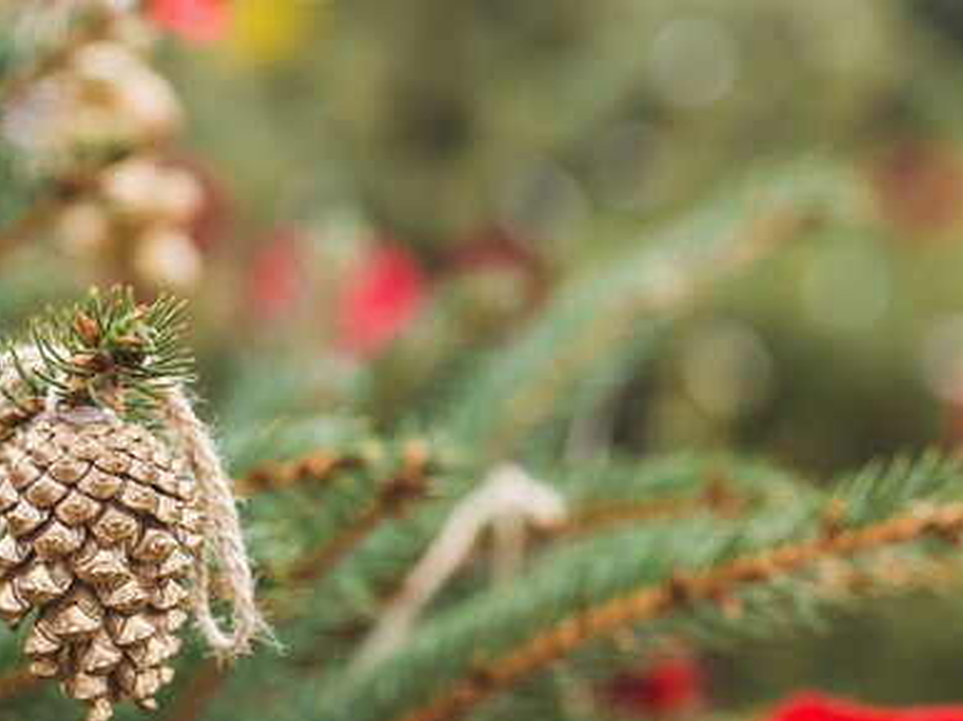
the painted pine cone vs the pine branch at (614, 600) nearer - the painted pine cone
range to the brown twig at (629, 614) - 541 mm
